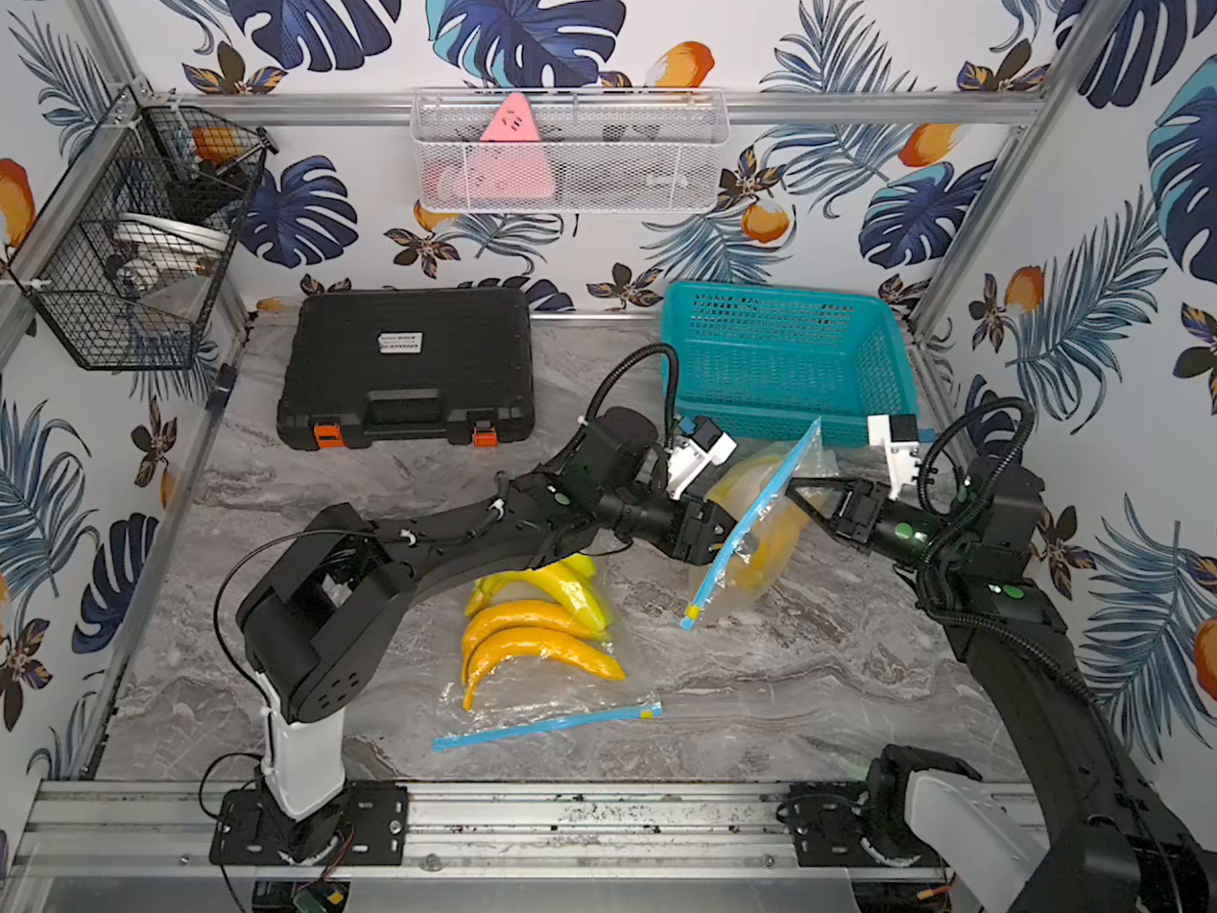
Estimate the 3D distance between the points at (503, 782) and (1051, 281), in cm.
94.3
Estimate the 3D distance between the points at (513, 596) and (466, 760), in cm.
19.1
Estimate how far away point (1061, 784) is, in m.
0.46
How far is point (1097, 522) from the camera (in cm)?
86.5
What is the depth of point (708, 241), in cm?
115.6
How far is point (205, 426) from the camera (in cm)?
115.4
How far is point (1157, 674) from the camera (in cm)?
78.6
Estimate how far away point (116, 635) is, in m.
0.93
